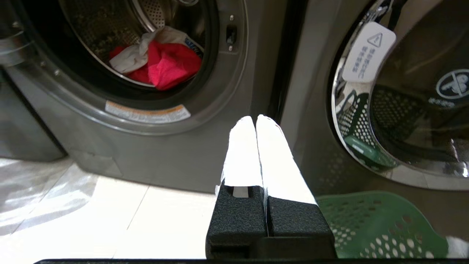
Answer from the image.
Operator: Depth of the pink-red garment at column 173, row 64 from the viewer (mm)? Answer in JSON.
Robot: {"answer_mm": 620}
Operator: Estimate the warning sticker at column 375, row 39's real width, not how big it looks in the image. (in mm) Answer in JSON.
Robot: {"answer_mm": 54}
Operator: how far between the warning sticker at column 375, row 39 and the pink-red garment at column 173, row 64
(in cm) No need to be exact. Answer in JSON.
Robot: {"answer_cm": 46}
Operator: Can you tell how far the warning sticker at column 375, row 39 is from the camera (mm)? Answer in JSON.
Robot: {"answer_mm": 360}
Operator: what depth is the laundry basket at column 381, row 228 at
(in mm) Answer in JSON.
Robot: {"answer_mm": 596}
